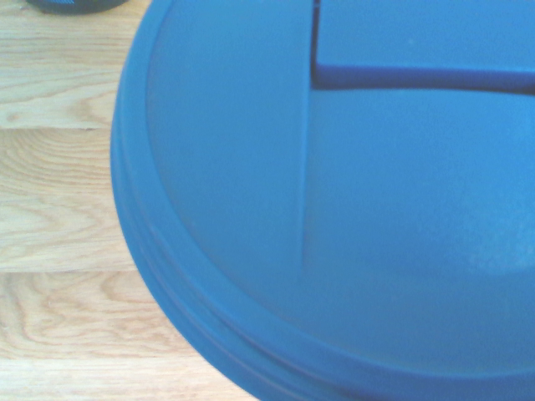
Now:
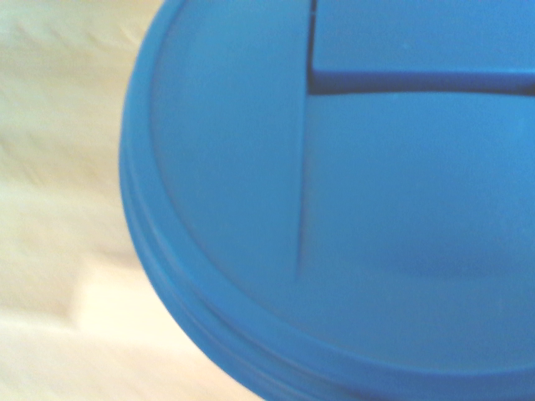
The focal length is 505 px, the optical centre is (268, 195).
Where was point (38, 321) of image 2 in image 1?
out of view
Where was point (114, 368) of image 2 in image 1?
out of view
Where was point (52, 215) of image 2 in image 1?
out of view
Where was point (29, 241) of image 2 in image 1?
out of view
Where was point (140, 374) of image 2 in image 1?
out of view
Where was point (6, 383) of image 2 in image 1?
out of view
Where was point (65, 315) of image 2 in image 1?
out of view
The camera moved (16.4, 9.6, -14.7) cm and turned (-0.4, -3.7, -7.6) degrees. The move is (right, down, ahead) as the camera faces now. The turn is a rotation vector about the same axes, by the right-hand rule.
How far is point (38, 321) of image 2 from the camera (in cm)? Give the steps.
Match in image 1: out of view, so can't triangulate
Estimated depth ≈ 38.4 cm
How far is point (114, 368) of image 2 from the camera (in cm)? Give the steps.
Match in image 1: out of view, so can't triangulate
Estimated depth ≈ 36.5 cm
